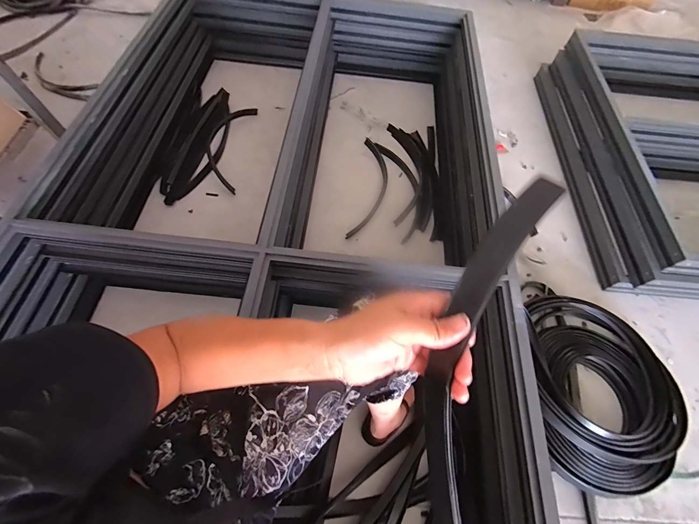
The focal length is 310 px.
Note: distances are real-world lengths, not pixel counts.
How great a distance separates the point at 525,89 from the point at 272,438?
1884 millimetres

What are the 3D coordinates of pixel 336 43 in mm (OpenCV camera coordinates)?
(-55, -947, 1326)

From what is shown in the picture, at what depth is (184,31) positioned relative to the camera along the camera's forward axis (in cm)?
127.9

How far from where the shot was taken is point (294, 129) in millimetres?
891

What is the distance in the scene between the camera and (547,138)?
55.97 inches

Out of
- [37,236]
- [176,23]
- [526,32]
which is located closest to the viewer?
[37,236]

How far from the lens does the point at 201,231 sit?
42.20 inches

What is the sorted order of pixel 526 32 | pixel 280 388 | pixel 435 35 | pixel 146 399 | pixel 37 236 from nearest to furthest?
pixel 146 399 < pixel 280 388 < pixel 37 236 < pixel 435 35 < pixel 526 32

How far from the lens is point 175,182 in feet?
3.73

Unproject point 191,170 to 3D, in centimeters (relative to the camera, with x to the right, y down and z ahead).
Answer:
(-60.2, -34.8, 116.5)

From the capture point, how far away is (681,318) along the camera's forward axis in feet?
3.45

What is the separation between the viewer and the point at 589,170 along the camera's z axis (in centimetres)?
124.9

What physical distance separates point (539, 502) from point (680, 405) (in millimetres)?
691

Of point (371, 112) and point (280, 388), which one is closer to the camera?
point (280, 388)

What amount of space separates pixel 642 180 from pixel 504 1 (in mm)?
1661

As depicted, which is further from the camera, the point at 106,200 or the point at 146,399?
the point at 106,200

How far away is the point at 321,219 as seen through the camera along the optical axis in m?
1.07

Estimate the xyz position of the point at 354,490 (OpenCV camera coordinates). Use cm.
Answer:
(1.1, 55.6, 74.2)

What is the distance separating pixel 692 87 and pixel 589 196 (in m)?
0.95

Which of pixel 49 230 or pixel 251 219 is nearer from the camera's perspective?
pixel 49 230

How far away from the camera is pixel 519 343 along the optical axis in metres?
0.65

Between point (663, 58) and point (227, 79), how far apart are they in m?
1.99

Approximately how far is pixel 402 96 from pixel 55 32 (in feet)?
5.99
